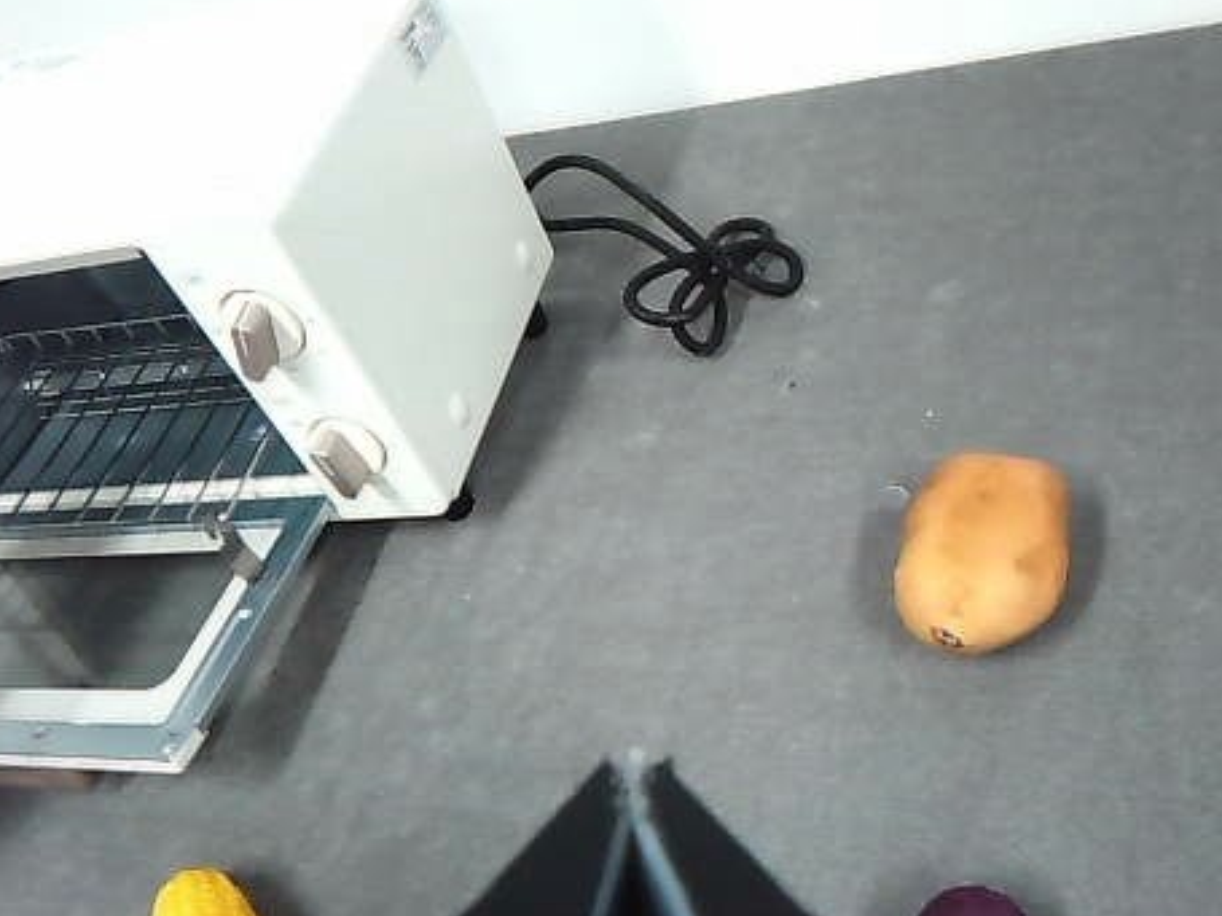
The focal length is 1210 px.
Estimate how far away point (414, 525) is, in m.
0.652
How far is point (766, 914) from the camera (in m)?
0.095
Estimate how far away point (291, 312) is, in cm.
51.3
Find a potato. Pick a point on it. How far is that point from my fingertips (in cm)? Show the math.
Where the fingertips would meet: pixel (640, 788), depth ≈ 13.4 cm
Potato: pixel (981, 573), depth ≈ 45.3 cm
Forward = object depth − fingertip depth = 45.3 − 13.4 = 31.9 cm
Right of the fingertips ≈ 12.7 cm
Down from the fingertips ≈ -1.9 cm
Distance = √(forward² + right² + down²) = √(31.9² + 12.7² + (-1.9)²) = 34.4 cm
